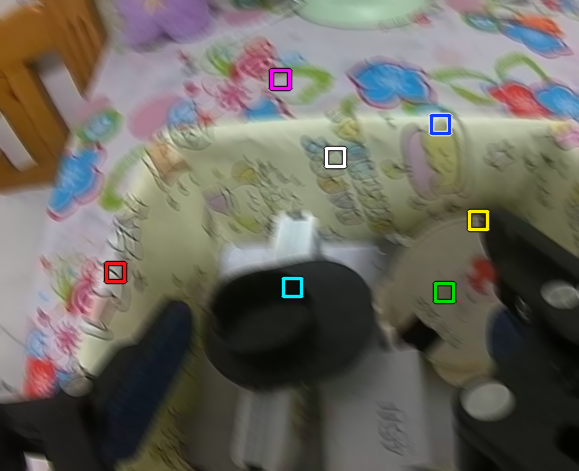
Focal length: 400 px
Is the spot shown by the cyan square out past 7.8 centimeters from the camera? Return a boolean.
True
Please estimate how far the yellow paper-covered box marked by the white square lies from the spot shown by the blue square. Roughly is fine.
Approximately 5 centimeters.
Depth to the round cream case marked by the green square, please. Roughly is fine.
17 centimeters.
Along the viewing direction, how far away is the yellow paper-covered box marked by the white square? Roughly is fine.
Looks like 17 centimeters.
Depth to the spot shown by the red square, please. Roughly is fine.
I'd say 14 centimeters.
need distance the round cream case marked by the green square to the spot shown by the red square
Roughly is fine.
approx 14 centimeters
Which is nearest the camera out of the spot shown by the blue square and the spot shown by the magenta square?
The spot shown by the blue square is nearer the lens.
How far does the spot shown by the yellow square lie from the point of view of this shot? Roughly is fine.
17 centimeters from the camera.
